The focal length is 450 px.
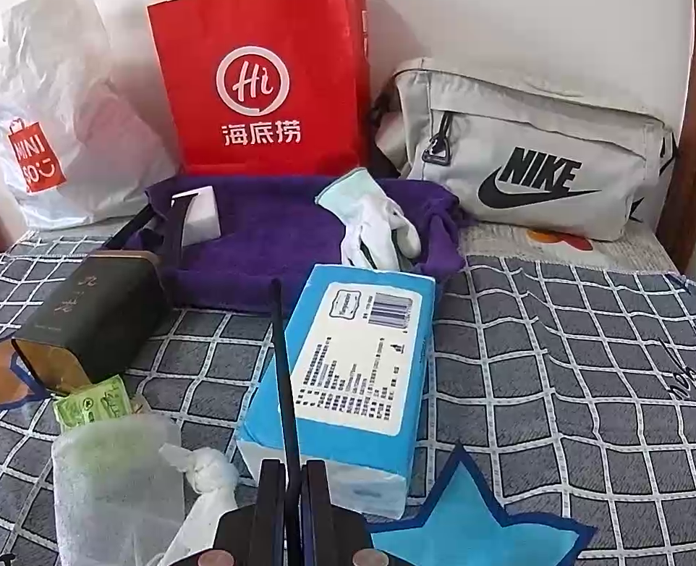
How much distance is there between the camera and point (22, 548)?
18.7cm

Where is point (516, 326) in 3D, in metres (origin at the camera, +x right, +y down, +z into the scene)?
(0.136, 0.031, 0.341)

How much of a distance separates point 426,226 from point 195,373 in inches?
10.26

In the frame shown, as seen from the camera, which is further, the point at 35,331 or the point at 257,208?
the point at 257,208

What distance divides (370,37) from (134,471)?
1.812 ft

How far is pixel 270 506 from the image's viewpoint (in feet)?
0.277

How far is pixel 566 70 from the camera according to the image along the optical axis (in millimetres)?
510

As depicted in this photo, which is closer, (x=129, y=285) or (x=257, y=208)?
(x=129, y=285)

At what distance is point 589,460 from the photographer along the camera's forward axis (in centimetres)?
24.1

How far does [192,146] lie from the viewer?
52.3 cm

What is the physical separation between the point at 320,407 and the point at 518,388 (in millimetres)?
155

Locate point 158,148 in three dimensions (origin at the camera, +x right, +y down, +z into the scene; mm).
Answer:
(-239, -184, 529)

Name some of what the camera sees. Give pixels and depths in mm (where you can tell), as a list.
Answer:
- grey Nike bag (522, 157): 448 mm
- thin black strap (286, 403)
- dark box (95, 320): 281 mm
- red paper bag (268, 77): 456 mm
- white Miniso bag (51, 113): 406 mm
- blue tissue pack (344, 367): 243 mm

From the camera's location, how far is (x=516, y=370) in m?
0.307

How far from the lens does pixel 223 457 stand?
0.784ft

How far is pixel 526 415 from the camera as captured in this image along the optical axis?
0.275m

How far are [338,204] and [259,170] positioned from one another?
0.120m

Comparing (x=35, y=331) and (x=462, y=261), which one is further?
(x=462, y=261)
